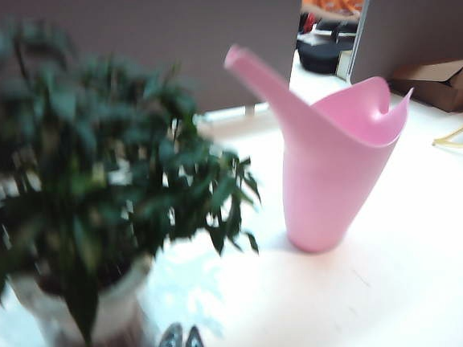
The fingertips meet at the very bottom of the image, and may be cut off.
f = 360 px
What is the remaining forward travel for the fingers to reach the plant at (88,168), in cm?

Approximately 7.5 centimeters

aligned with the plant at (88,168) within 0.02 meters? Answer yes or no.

No

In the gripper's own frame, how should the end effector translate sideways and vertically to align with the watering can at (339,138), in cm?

Right 12.8 centimeters; down 5.2 centimeters

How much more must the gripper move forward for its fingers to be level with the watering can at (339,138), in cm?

Approximately 29.0 centimeters

